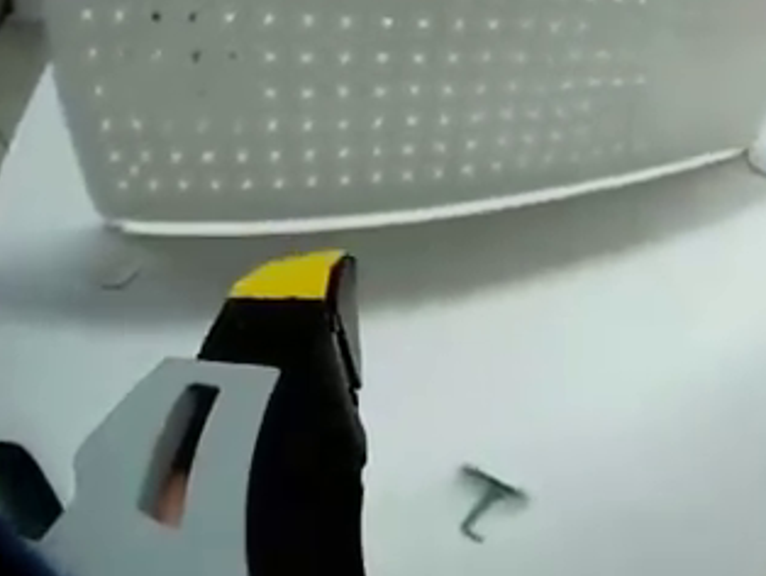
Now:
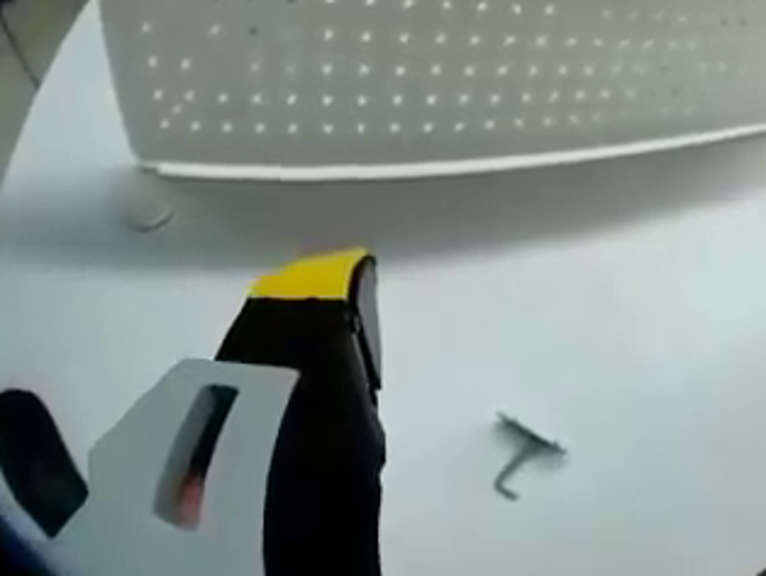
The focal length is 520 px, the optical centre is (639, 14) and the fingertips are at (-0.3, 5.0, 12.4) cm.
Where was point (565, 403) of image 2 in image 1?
[531, 446]
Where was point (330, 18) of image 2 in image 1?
[273, 75]
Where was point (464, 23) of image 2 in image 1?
[403, 74]
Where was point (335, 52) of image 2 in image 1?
[279, 108]
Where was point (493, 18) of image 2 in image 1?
[431, 68]
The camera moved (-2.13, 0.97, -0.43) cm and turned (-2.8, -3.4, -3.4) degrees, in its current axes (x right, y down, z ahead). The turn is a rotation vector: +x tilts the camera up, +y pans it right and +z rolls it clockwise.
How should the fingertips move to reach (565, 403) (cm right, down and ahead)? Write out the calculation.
Same point in image 1: (531, 446)
Lens distortion: too large to triangulate
Estimated depth ≈ 24.5 cm
Right of the camera ≈ -4.5 cm
Down from the camera ≈ 23.3 cm
From the fingertips = (right, down, depth) - fingertips = (-4.5, 23.3, 24.5) - (-0.3, 5.0, 12.4) = (-4.2, 18.3, 12.1) cm
Would the fingertips close on that exact spot? no
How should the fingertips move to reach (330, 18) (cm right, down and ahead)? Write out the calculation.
Same point in image 1: (273, 75)
Lens distortion: too large to triangulate
Estimated depth ≈ 28.3 cm
Right of the camera ≈ -19.3 cm
Down from the camera ≈ 0.3 cm
From the fingertips = (right, down, depth) - fingertips = (-19.3, 0.3, 28.3) - (-0.3, 5.0, 12.4) = (-19.0, -4.7, 15.9) cm
Would the fingertips close on that exact spot? no
